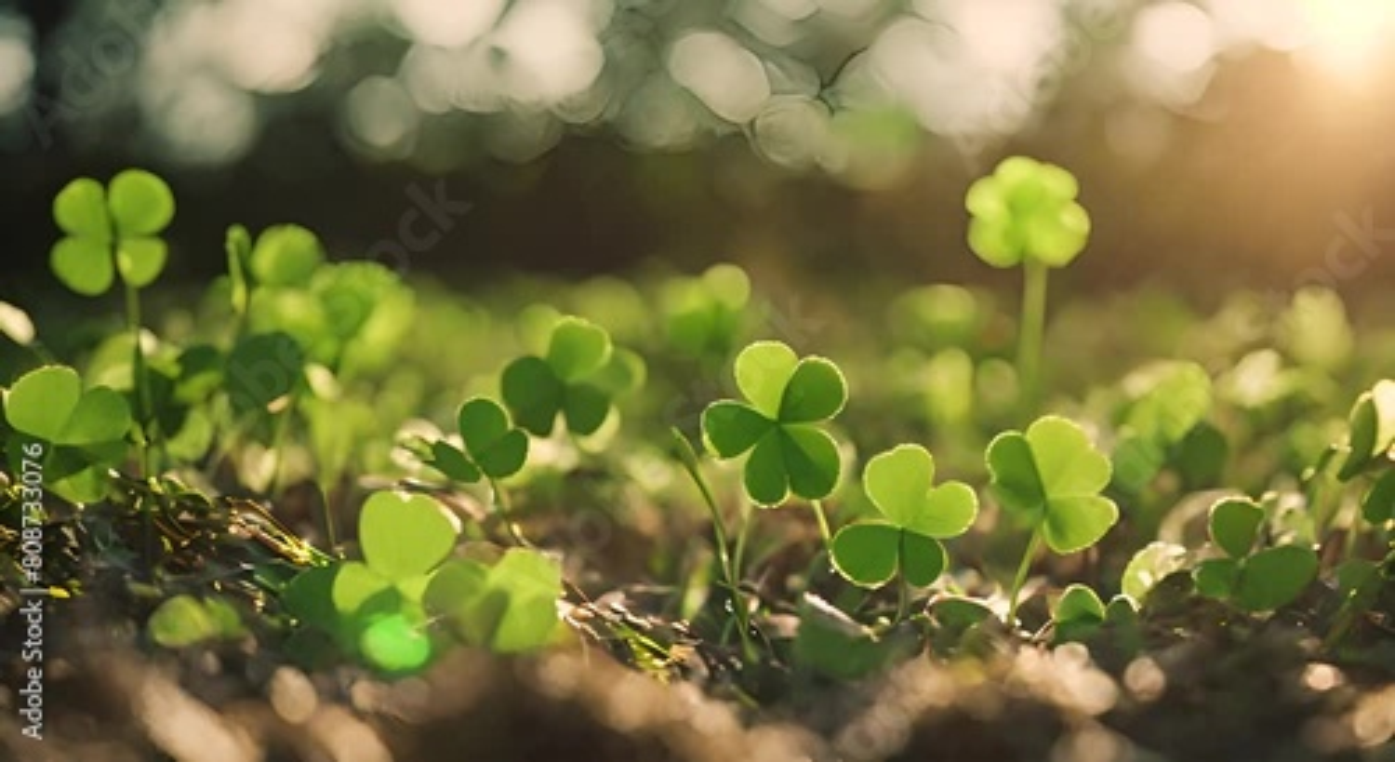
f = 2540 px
(1) Estimate the real-world distance between the clover leaf at <1050, 489> and the backlit clover leaf at <380, 581>. Report lengths in mm. A rough figure will do. Format: JSON
Solution: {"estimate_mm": 100}
(2) I need to know which of the tall clover sprig at <115, 252> and the backlit clover leaf at <380, 581> is farther from the camera. Format: JSON
Solution: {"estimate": "tall clover sprig"}
(3) Say the depth of the point at <1254, 590>. Report lengths in mm. A rough figure will do. Format: JSON
Solution: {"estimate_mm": 356}
(4) From where this photo was taken, how far away is the clover leaf at <1050, 489>, in mm? A rough figure will do. Format: JSON
Solution: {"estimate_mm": 371}
